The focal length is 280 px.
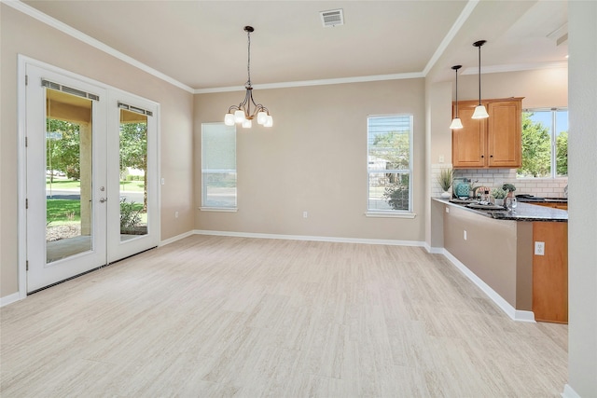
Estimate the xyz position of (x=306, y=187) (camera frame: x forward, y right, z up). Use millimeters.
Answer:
(5652, 158, 223)

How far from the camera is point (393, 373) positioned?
71.7 inches

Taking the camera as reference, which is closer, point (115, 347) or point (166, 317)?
point (115, 347)

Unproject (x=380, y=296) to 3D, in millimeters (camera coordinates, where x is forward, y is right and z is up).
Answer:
(3012, 865, -1038)

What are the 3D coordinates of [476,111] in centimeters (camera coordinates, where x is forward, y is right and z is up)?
(359, 224, 111)

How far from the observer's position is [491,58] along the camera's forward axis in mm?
4324

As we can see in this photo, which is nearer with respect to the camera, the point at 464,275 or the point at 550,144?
the point at 464,275

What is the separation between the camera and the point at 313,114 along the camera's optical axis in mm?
5527

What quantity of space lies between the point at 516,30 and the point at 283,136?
3800mm

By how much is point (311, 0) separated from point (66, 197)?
11.9ft

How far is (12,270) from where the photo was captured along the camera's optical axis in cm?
290

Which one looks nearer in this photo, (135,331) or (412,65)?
(135,331)

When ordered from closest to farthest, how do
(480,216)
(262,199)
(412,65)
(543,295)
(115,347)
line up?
1. (115,347)
2. (543,295)
3. (480,216)
4. (412,65)
5. (262,199)

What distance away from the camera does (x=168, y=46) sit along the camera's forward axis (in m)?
3.97

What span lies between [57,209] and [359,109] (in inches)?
190

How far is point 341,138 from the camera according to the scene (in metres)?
5.45

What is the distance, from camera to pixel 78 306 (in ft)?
9.11

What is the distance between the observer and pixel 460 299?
293 cm

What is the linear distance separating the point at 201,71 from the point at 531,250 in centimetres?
522

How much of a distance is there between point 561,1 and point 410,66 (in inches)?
86.4

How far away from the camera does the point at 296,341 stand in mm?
2180

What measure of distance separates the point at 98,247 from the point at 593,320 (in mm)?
4906

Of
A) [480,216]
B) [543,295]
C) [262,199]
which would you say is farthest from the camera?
[262,199]
